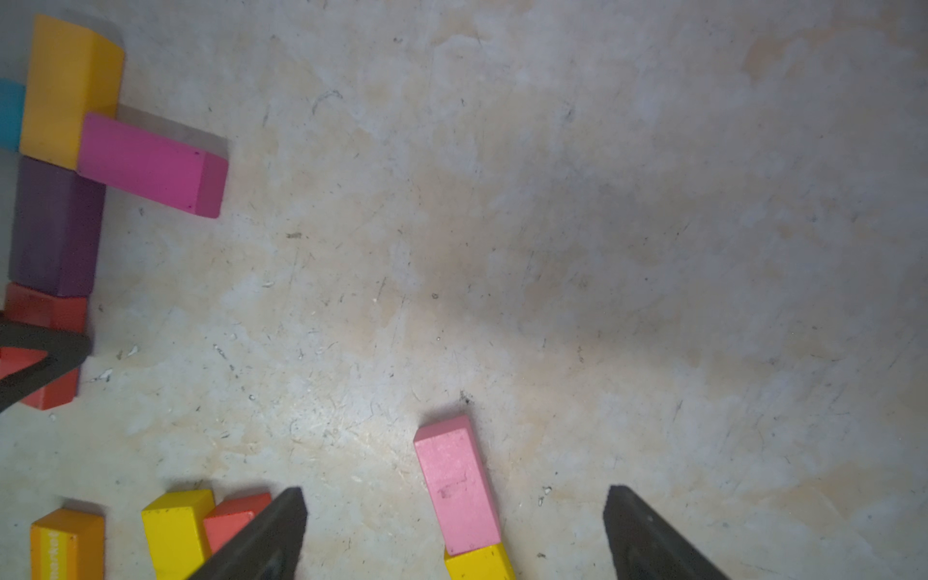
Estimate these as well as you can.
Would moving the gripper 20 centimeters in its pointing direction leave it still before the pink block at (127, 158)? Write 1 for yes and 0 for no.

0

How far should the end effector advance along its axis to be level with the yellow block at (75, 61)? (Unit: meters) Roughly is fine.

Looks like 0.11 meters.

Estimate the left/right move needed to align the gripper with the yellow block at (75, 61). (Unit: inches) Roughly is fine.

It's 7 inches left.

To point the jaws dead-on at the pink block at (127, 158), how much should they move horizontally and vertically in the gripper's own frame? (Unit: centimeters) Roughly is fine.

The gripper should go 15 centimeters left and 8 centimeters up.

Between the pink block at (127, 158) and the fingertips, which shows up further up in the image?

In the image, the pink block at (127, 158) appears further up.

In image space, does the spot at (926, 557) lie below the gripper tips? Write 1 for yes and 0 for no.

1.

